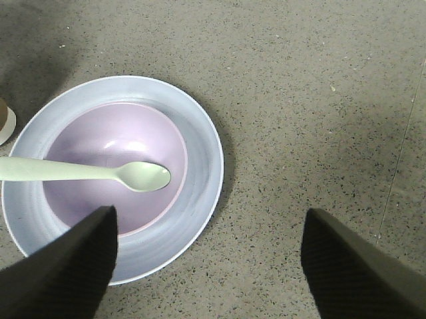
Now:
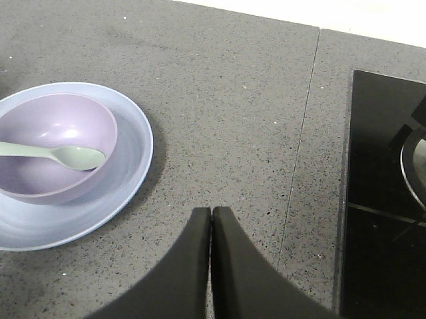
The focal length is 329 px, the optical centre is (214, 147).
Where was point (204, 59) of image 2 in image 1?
[284, 43]
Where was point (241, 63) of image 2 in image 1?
[330, 52]
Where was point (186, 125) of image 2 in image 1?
[259, 136]
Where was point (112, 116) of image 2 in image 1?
[181, 137]
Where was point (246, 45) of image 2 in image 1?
[337, 25]
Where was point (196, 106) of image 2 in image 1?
[271, 111]
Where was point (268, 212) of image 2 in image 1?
hidden
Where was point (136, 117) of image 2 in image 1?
[205, 128]
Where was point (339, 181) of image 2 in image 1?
out of view
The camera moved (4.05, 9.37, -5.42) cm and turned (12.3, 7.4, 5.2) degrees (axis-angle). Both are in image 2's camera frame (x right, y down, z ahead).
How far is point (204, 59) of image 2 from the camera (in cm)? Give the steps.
Match in image 1: (284, 43)
Lens distortion: small
Without the rotation = (284, 43) rotated by (-12.3, -7.4, -5.2) degrees = (232, 114)
Parallax in y = 114 − 59 = 55 px
Pixels from centre = 114 − 147 = -33 px
Depth = (focal length × move down − pixels from centre × move ahead) / parallax = (329 × 9.37 − (-33) × (-5.42)) / 55 = (3082.73 − 178.86) / 55 = 2903.87 / 55 = 52.8 cm
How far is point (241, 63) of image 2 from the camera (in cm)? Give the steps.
Match in image 1: (330, 52)
Lens distortion: small
Without the rotation = (330, 52) rotated by (-12.3, -7.4, -5.2) degrees = (275, 120)
Parallax in y = 120 − 63 = 57 px
Pixels from centre = 120 − 147 = -27 px
Depth = (focal length × move down − pixels from centre × move ahead) / parallax = (329 × 9.37 − (-27) × (-5.42)) / 57 = (3082.73 − 146.34) / 57 = 2936.39 / 57 = 51.5 cm
